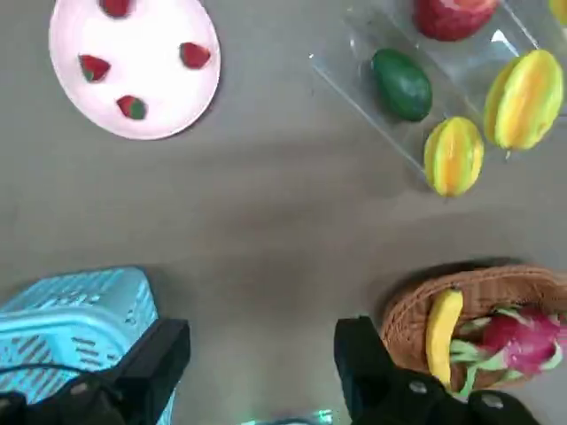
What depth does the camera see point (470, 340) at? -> 60.8 centimetres
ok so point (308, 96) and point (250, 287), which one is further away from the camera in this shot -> Point (250, 287)
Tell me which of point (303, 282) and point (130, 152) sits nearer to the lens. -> Point (130, 152)
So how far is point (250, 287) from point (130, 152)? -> 27.4 centimetres
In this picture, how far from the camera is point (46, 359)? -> 53.2 centimetres
